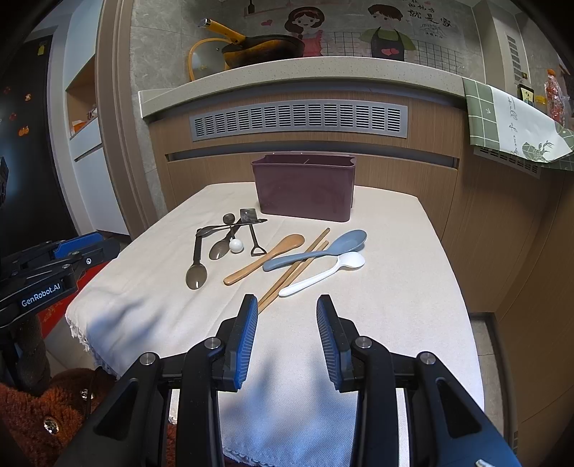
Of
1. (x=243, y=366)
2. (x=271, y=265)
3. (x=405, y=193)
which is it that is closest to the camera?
(x=243, y=366)

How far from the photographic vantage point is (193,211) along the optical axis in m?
0.483

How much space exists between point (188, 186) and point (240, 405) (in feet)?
2.259

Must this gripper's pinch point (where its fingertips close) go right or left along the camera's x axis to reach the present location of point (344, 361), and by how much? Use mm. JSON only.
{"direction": "right", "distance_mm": 20}

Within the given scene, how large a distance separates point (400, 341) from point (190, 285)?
26.5 cm

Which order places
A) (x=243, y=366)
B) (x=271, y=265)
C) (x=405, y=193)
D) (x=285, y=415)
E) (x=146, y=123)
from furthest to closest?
(x=146, y=123)
(x=405, y=193)
(x=271, y=265)
(x=285, y=415)
(x=243, y=366)

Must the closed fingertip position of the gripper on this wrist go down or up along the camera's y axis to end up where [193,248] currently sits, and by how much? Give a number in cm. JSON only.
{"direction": "up", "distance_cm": 2.8}

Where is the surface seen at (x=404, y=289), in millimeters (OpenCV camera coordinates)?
(148, 57, 243)

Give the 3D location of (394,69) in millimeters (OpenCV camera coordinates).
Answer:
(234, -374, 319)

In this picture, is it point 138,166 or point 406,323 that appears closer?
point 406,323

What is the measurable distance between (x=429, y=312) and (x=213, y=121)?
25.50 inches

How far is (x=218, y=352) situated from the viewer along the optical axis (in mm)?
73

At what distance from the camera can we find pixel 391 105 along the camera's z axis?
0.387 metres

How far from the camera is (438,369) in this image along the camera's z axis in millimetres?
54

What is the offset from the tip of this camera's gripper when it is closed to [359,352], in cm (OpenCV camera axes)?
(2.6, 0.3, -5.9)

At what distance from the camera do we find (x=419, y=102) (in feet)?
1.178

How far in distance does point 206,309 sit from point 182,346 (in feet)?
0.181

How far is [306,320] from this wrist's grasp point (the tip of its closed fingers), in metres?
0.106

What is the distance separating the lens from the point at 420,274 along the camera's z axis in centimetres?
26.0

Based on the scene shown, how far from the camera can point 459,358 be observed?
0.496 ft

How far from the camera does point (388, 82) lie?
14.05 inches

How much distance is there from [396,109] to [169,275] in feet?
1.845

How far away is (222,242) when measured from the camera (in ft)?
1.179

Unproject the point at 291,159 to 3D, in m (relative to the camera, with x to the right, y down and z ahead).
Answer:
(0.012, -0.170, 0.426)

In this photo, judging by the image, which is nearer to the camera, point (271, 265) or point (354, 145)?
point (271, 265)

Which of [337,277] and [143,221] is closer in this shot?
[337,277]

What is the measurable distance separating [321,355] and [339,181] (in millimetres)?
266
